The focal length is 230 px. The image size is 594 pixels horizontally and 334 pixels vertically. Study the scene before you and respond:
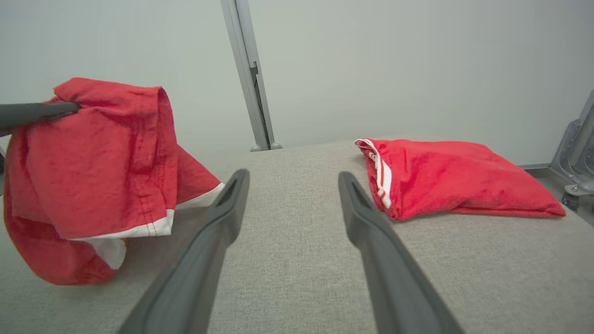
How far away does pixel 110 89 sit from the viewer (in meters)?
0.20

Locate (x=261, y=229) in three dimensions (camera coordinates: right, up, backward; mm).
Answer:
(-39, -76, -264)

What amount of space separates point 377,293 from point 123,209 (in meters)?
0.21

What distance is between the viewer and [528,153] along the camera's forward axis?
29.00 inches

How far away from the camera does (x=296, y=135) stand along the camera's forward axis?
0.73m

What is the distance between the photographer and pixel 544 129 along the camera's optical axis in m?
0.69

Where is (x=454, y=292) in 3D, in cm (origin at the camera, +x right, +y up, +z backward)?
(13.4, -10.7, -18.4)

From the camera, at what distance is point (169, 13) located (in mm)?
565

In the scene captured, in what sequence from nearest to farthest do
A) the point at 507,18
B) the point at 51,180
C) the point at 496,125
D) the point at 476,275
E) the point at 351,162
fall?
the point at 51,180 < the point at 476,275 < the point at 351,162 < the point at 507,18 < the point at 496,125

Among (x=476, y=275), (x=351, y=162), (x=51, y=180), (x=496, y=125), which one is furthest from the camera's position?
(x=496, y=125)

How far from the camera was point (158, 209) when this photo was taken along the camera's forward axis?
20.3 centimetres

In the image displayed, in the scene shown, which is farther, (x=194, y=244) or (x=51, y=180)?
(x=51, y=180)

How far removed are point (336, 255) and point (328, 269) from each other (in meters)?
0.02

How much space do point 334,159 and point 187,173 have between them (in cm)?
22.8

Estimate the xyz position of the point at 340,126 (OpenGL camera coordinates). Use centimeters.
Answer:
(14.4, 11.8, -71.2)

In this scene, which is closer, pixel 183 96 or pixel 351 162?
pixel 351 162

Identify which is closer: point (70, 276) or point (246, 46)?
point (70, 276)

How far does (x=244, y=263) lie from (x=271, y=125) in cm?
53.9

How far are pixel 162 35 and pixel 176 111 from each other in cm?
20.7

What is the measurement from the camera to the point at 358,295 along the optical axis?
192 millimetres

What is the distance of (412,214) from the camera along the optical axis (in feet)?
0.80

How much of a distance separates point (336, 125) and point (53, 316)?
0.68 metres

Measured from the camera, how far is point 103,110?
19.5 centimetres
